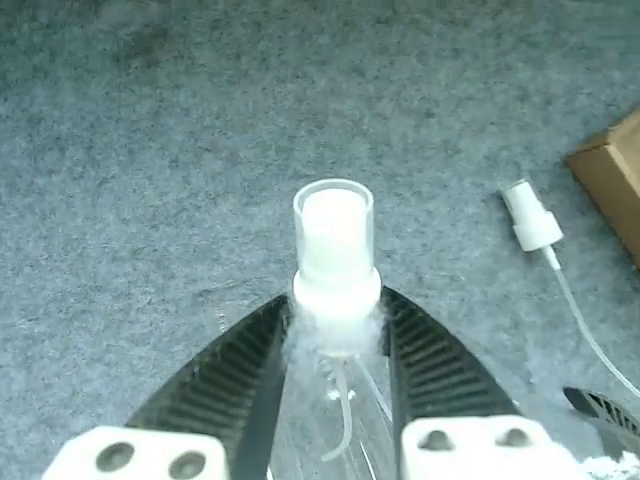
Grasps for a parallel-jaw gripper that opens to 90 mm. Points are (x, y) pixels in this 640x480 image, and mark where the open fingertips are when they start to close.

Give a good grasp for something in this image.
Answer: [[491, 229], [554, 201]]

